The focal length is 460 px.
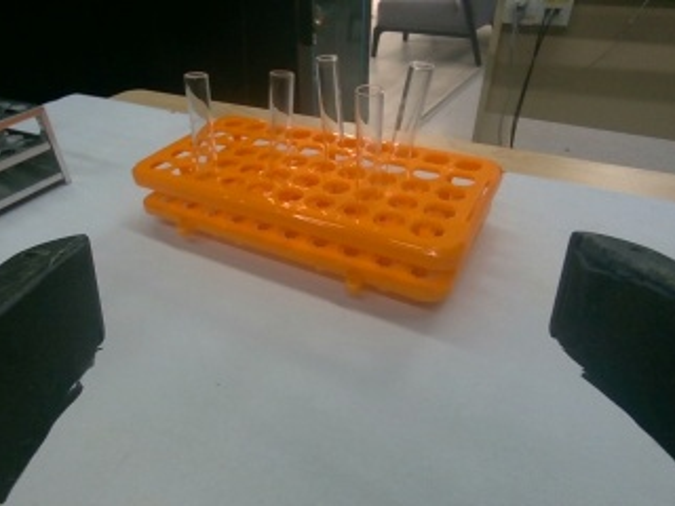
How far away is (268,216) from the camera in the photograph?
28.5 centimetres

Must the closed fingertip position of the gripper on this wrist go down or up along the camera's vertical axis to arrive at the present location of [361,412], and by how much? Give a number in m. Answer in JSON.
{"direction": "down", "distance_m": 0.069}

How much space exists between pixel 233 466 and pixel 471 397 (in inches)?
4.61

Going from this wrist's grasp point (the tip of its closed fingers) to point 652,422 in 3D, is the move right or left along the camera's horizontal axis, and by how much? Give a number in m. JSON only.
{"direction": "right", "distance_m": 0.048}

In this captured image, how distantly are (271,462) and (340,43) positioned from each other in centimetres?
187.1

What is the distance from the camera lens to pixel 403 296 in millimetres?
288

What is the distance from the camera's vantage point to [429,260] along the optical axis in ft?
0.811

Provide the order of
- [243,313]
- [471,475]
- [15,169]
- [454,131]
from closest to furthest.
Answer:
[471,475] → [243,313] → [15,169] → [454,131]

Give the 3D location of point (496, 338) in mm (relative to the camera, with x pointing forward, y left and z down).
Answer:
(261, -87, 47)

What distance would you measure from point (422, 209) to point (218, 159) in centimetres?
15.8

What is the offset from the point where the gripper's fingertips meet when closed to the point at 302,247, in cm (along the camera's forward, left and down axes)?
(17.8, 2.0, -1.0)

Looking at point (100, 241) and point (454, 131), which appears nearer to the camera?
point (100, 241)

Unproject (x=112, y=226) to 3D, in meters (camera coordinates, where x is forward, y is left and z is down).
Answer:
(0.352, 0.180, -0.021)

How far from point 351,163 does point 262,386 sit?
0.171 m

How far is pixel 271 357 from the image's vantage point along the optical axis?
0.246 m

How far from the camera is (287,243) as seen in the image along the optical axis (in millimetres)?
293

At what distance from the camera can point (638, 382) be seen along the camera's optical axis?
73 millimetres

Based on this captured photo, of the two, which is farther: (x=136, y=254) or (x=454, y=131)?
(x=454, y=131)

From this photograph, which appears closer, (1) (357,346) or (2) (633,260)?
(2) (633,260)

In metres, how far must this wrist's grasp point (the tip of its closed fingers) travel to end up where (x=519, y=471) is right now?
0.144

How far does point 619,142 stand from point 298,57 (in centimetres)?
140.9

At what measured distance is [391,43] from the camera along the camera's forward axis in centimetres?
386.9

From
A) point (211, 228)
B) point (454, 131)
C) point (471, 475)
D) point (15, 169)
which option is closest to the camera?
point (471, 475)

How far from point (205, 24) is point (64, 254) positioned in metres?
1.447

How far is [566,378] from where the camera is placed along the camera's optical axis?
0.787 ft

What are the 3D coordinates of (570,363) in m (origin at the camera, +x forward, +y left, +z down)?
(0.248, -0.119, 0.057)

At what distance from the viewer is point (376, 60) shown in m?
3.445
